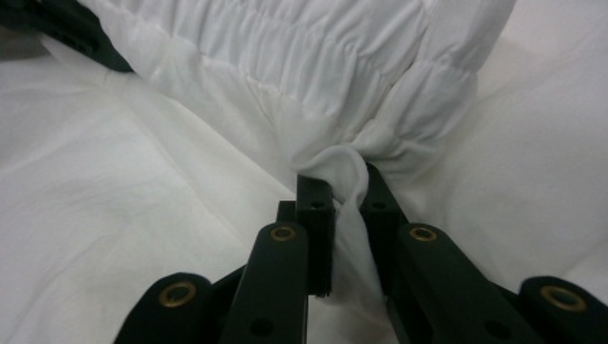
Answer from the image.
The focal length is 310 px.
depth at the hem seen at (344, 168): 9.1 cm
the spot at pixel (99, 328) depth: 12.6 cm
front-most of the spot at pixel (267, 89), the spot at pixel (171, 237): The spot at pixel (267, 89)
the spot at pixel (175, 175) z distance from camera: 15.2 cm
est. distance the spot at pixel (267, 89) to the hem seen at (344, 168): 3.9 cm
